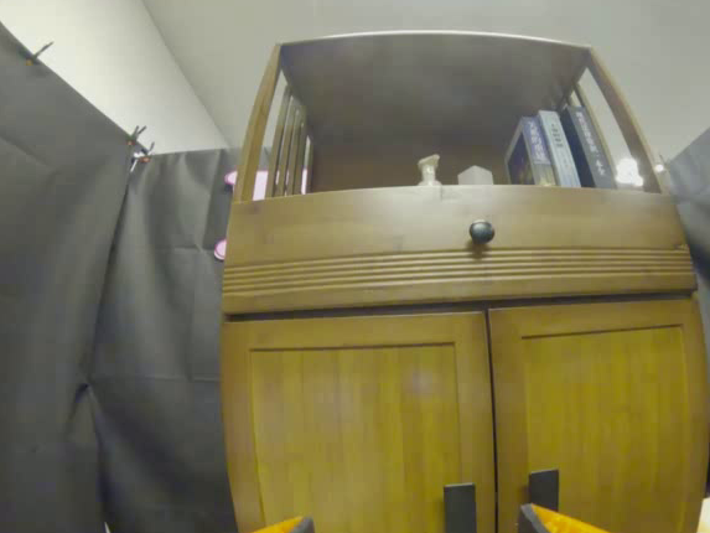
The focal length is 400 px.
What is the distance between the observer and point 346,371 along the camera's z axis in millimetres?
341

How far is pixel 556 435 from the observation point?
0.993 ft

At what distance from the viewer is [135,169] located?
124.7 centimetres

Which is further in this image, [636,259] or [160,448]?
[160,448]

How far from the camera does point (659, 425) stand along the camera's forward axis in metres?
0.29

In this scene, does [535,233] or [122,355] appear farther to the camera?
[122,355]

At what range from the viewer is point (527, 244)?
344 mm

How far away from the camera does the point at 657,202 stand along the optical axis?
0.33 meters

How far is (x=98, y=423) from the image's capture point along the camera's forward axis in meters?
0.83

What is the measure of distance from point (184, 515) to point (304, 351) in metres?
0.87

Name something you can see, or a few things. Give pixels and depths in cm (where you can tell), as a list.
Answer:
- wooden shoe cabinet (462,363)
- round knob (481,232): 34.6 cm

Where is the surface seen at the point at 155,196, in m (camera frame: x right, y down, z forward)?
(-0.682, -0.290, 1.222)

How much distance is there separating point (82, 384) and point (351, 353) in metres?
0.96

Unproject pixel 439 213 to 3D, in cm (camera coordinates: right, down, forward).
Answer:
(7.7, -5.7, 36.3)

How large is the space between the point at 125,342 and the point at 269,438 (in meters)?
0.85

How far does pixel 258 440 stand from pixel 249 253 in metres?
0.20

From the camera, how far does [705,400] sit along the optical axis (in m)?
0.28
